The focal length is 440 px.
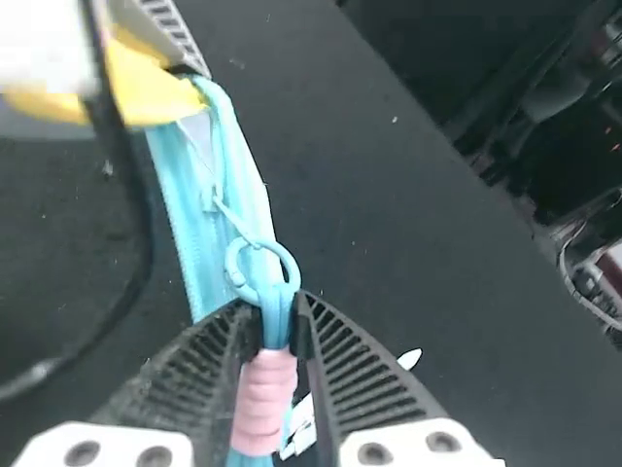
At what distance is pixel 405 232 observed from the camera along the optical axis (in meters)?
0.41

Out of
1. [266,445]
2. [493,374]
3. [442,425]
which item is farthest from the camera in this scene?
[493,374]

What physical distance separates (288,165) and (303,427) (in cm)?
21.9

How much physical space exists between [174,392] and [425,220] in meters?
0.37

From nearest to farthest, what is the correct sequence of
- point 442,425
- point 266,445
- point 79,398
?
point 442,425 → point 266,445 → point 79,398

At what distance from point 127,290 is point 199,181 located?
0.590 ft

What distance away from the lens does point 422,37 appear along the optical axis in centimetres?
75.6

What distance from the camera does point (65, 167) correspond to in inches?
12.87

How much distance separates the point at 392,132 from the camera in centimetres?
46.7

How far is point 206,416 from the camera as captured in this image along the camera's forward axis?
83 mm

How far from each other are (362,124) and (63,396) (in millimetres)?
349

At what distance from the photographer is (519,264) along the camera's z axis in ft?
1.47

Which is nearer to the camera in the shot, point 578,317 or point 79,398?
point 79,398

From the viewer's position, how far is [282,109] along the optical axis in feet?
1.40

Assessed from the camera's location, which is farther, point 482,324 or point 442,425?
point 482,324

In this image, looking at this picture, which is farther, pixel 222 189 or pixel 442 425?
pixel 222 189

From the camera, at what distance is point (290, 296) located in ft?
0.42

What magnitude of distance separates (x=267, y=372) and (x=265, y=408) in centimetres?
1.2

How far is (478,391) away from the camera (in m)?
0.37

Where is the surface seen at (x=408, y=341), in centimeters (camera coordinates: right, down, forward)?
(7.4, 9.0, 36.5)

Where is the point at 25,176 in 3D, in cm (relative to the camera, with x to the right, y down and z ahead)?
(-21.0, -4.1, 31.4)

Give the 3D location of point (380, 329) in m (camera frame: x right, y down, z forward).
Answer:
(0.050, 0.079, 0.360)

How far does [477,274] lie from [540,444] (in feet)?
0.50
